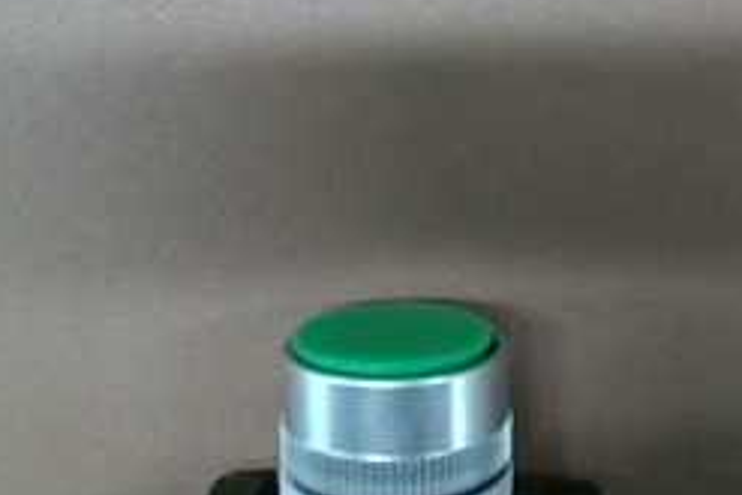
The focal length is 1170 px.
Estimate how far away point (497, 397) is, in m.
0.140
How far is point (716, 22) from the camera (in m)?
0.153
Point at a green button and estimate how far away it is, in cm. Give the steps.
Position in the image: (383, 337)
Edge pixels: (292, 342), (494, 342)
Apparent span = 494 - 292 = 202 px
Real span ≈ 2.5 cm
Distance = focal length × real span / apparent span = 1170 × 2.5 / 202 = 14.5 cm
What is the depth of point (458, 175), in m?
0.154
